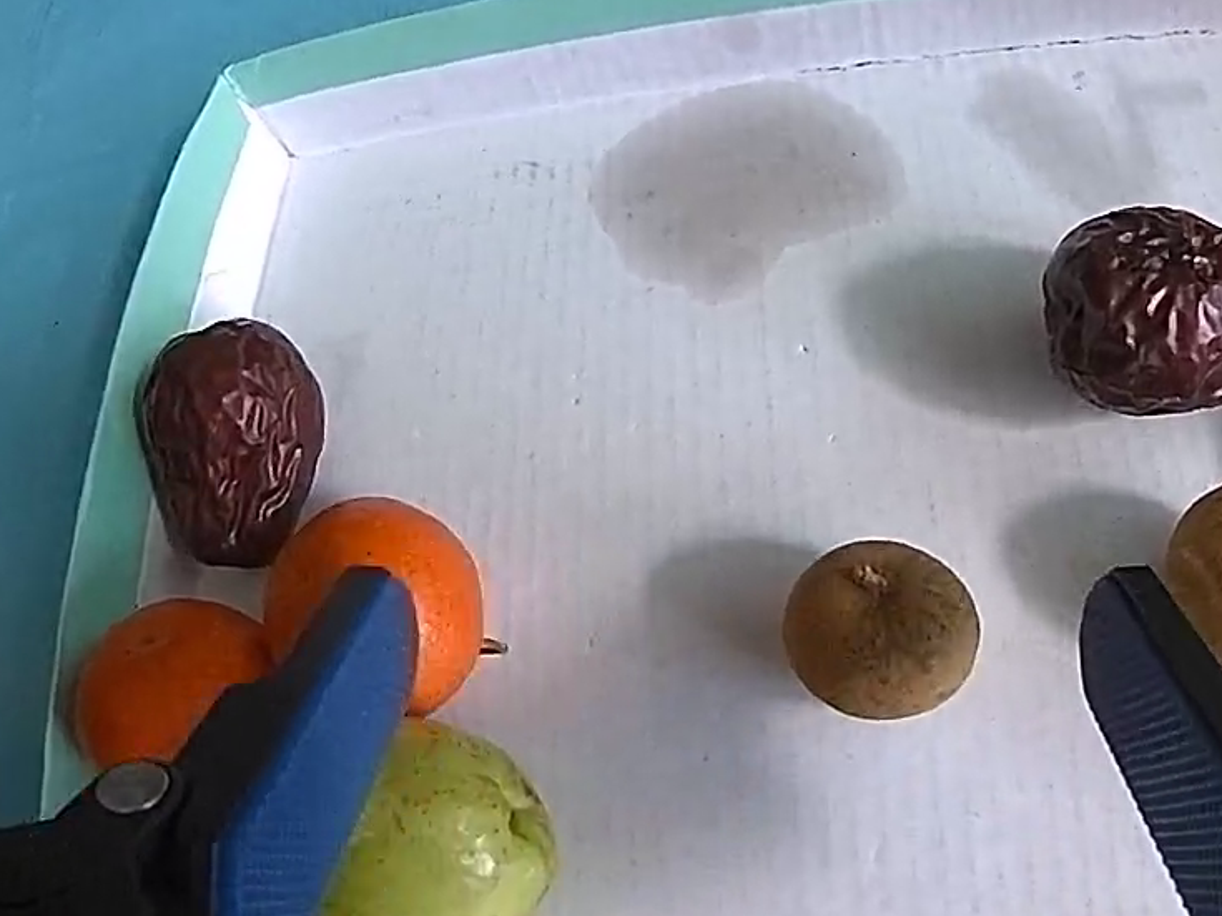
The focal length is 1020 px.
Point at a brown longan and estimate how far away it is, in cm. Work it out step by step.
Position in the image: (880, 630)
Edges: (782, 630), (980, 630)
Apparent size = 980 − 782 = 198 px
True size ≈ 2.7 cm
Distance from the camera = focal length × true size / apparent size = 1020 × 2.7 / 198 = 13.9 cm
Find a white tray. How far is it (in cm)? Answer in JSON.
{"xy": [215, 165], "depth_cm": 20.2}
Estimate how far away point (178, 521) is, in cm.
16.1
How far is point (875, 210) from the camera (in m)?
0.196
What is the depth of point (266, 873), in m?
0.068
